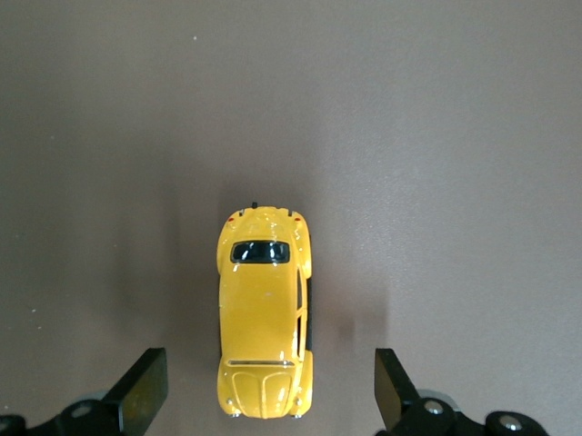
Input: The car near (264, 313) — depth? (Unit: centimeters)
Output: 15.2 cm or so.
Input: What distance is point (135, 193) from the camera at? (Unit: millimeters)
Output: That's 188 mm.
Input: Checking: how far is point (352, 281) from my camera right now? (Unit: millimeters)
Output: 186 mm or so.
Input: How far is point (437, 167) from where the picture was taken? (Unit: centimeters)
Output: I'd say 18.3 cm.
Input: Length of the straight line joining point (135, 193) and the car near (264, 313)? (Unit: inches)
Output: The distance is about 3.8 in.
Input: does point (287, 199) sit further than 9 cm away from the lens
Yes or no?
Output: Yes.
